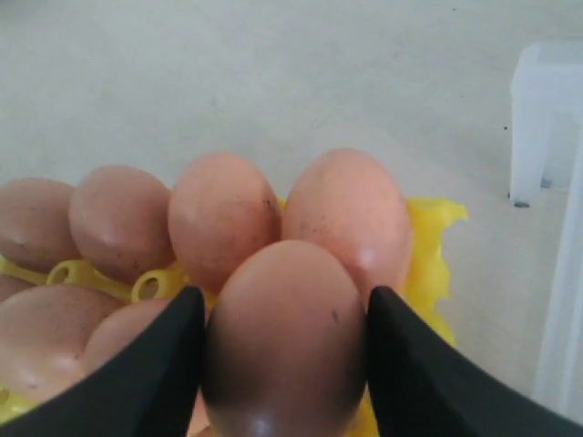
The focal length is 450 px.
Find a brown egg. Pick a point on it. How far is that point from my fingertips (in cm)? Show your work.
Where the fingertips would meet: at (284, 330), depth ≈ 12.0 cm
Brown egg: at (284, 366), depth ≈ 9.7 cm
Ahead = object depth − fingertip depth = 9.7 − 12.0 = -2.3 cm
Right of the fingertips ≈ 0.0 cm
Down from the fingertips ≈ 0.1 cm
Distance = √(ahead² + right² + down²) = √((-2.3)² + 0.0² + 0.1²) = 2.3 cm
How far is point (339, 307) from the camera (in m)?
0.10
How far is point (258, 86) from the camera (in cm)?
28.4
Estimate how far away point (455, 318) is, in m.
0.17
